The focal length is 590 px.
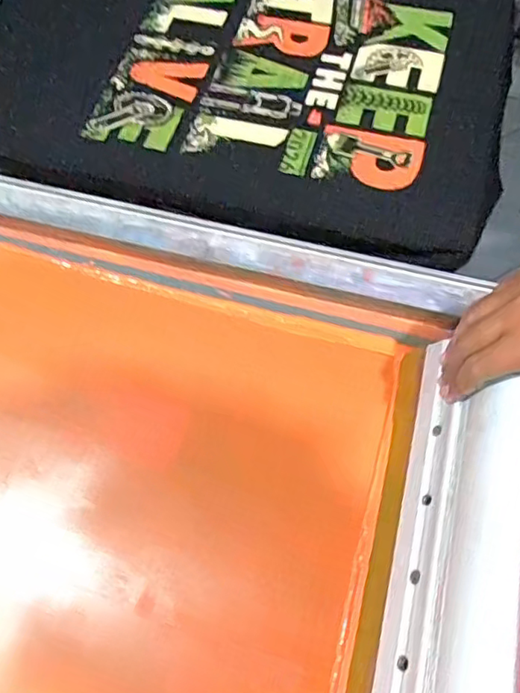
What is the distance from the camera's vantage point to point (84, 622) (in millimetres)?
424

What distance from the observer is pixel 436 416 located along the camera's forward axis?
41.8cm

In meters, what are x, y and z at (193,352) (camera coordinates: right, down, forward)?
(-0.056, 0.006, 0.501)

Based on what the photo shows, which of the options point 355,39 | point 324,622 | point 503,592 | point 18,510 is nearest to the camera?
point 503,592

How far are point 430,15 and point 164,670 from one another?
0.722 meters

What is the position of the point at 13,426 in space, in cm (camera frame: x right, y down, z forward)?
(-20.0, 6.5, 48.2)

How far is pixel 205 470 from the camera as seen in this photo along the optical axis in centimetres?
47.2

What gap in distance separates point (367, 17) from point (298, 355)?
44.7 cm

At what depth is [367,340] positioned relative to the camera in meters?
0.499

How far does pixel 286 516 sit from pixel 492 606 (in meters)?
0.168

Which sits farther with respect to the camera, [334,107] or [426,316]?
[334,107]

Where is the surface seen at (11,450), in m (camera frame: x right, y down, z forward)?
(-0.199, 0.084, 0.476)

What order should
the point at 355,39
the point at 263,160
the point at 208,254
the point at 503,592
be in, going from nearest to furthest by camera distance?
the point at 503,592 → the point at 208,254 → the point at 263,160 → the point at 355,39

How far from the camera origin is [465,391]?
1.283 feet

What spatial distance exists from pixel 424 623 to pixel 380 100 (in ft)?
1.681

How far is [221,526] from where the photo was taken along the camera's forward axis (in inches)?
17.96

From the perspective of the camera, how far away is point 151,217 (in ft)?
1.764

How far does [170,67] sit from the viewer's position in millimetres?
665

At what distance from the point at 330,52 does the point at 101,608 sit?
606mm

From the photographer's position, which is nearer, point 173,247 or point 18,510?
point 18,510

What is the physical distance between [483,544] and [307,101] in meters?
0.482

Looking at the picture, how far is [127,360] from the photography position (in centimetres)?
49.9

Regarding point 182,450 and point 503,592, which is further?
point 182,450
